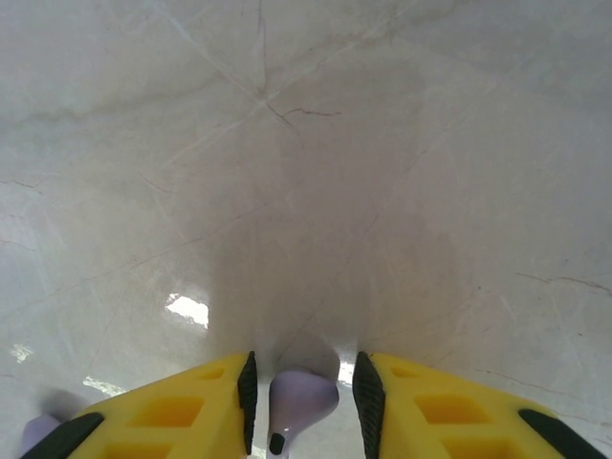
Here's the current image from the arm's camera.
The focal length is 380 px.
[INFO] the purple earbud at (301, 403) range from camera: 8.8 cm
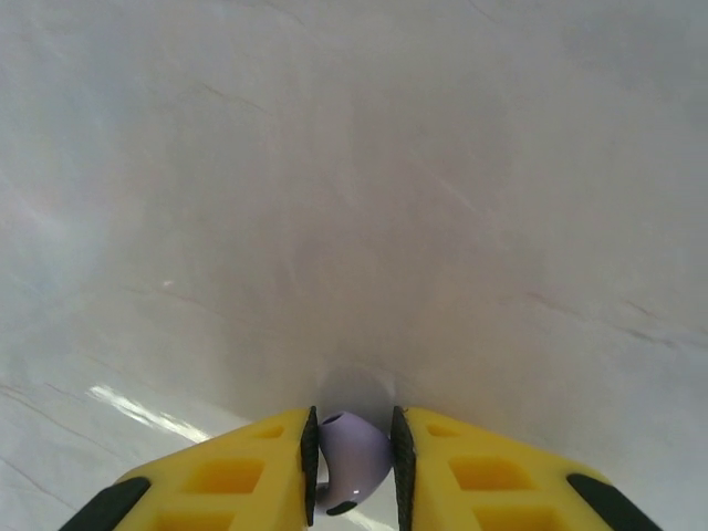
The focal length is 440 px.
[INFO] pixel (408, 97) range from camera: 7.2 cm
